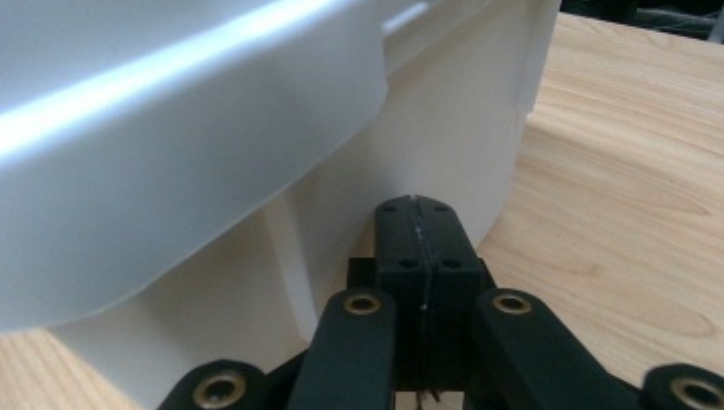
Between pixel (362,210) and pixel (528,163), the more distant from the lens is pixel (528,163).
As for pixel (29,400) and pixel (303,252), the farther away is pixel (29,400).
Pixel (53,388) and pixel (528,163) are 23.0 cm apart.
